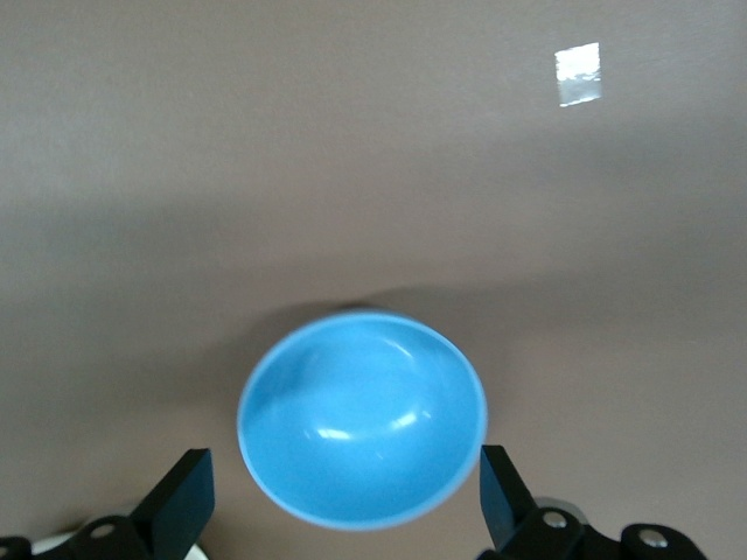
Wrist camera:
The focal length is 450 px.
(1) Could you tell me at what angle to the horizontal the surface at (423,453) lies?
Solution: 56 deg
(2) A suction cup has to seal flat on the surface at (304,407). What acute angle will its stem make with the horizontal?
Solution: 58 deg
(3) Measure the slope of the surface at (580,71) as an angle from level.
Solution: 0 deg
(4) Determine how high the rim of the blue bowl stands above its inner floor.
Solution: 45 millimeters
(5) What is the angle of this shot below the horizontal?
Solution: 73 deg
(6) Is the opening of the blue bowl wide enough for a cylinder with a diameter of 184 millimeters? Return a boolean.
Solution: false
